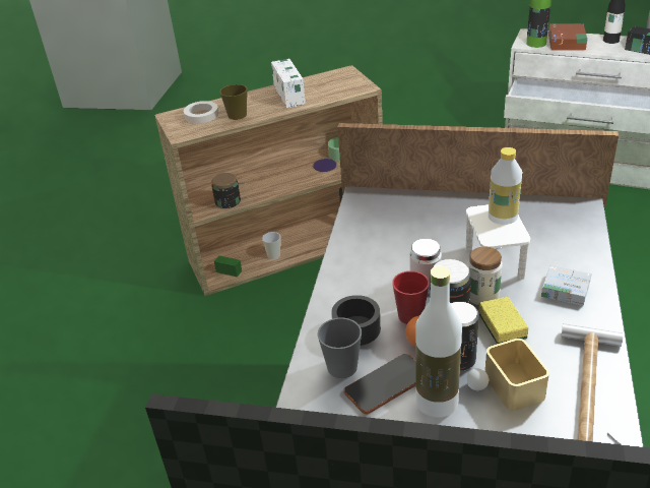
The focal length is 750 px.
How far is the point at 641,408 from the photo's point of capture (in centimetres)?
216.4

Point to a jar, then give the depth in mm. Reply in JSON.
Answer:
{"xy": [484, 275], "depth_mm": 1491}

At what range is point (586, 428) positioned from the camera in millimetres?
1254

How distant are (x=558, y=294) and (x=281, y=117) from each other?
120.5 cm

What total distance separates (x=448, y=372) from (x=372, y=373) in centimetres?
19.2

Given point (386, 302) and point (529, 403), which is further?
point (386, 302)

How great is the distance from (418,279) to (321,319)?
0.715 ft

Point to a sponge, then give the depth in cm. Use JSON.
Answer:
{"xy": [503, 319], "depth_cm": 146.8}

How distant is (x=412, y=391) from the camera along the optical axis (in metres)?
1.378

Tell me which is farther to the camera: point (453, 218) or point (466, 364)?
point (453, 218)

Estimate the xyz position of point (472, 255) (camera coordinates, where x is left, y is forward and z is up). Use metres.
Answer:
(-0.297, 1.506, -0.023)

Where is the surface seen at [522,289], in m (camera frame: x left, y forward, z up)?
(-0.416, 1.580, -0.095)

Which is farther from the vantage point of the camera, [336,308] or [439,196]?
[439,196]

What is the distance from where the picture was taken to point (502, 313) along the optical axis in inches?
58.35

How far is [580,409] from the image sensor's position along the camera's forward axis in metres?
1.295

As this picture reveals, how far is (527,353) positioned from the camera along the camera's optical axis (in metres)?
1.367

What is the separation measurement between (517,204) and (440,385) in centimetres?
48.3

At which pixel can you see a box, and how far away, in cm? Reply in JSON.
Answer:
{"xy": [566, 285], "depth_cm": 154.1}

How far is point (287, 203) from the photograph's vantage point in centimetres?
291.9

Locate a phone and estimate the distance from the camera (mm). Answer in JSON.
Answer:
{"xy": [383, 384], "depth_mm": 1386}

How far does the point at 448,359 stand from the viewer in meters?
1.242
